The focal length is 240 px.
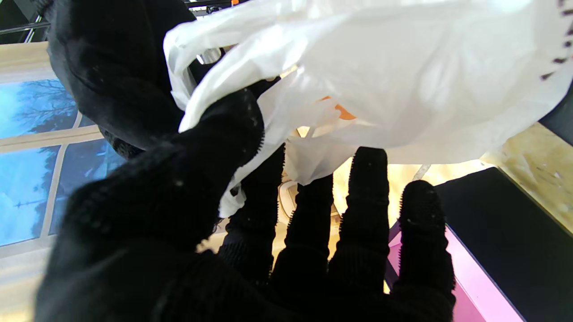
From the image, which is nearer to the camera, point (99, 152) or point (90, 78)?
point (90, 78)

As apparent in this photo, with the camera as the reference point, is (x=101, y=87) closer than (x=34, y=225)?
Yes

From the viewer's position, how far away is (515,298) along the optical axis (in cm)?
13.1

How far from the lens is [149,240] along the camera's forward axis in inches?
1.80

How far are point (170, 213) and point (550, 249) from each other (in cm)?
22.0

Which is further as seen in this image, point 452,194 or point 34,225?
point 34,225

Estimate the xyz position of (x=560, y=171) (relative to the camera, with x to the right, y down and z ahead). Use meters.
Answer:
(0.182, 0.005, 0.157)

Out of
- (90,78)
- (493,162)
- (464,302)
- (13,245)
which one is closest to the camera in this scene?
(90,78)

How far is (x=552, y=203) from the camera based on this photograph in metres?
0.165

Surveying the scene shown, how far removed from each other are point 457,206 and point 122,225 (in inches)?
7.75

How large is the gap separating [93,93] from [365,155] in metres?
0.131

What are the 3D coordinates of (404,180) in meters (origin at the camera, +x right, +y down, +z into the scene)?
(0.150, 0.020, 0.306)

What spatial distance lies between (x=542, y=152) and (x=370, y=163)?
14.3 centimetres

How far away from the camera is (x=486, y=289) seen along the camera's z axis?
0.736 ft

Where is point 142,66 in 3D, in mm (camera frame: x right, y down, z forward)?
(-72, -50, 124)

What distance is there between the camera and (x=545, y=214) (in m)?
0.167

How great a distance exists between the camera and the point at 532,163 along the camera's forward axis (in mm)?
172

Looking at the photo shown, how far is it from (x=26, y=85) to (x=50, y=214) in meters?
0.562

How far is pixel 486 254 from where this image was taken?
0.483ft

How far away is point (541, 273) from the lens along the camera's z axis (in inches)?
5.51

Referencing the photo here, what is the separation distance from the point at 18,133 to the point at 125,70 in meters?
0.770

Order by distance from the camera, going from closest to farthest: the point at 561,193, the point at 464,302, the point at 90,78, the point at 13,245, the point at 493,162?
the point at 90,78 → the point at 561,193 → the point at 493,162 → the point at 464,302 → the point at 13,245

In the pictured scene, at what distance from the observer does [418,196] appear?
115mm
